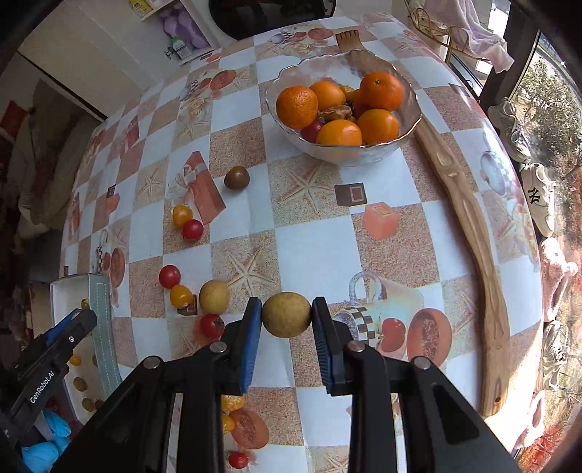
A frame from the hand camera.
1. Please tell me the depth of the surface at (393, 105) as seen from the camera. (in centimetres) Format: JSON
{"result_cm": 14.2}
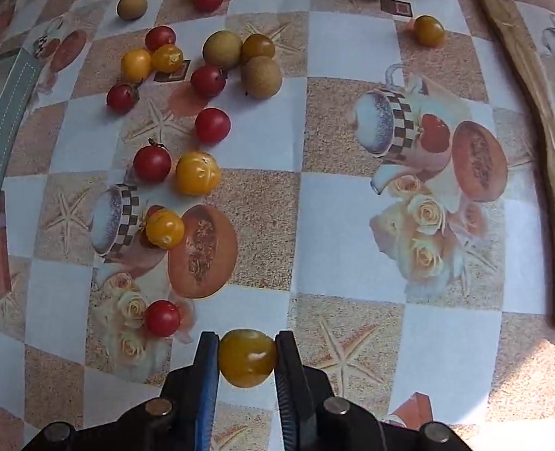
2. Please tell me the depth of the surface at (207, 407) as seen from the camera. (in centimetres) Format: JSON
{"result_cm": 7.3}
